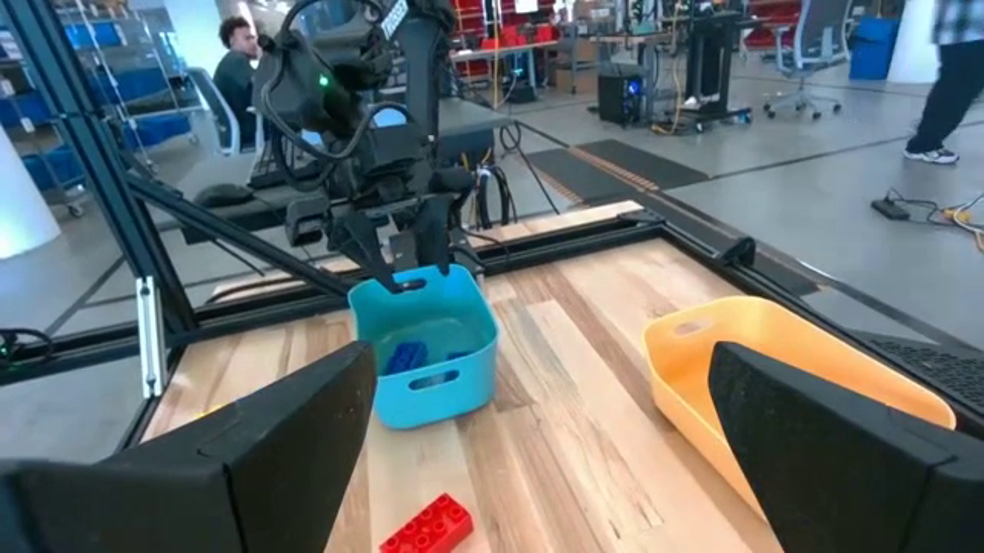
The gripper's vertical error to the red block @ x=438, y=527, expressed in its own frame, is 250 millimeters down.
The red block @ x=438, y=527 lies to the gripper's left.
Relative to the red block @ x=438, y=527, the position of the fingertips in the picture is higher.
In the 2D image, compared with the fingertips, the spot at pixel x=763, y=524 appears lower.
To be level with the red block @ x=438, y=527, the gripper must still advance 188 millimeters.
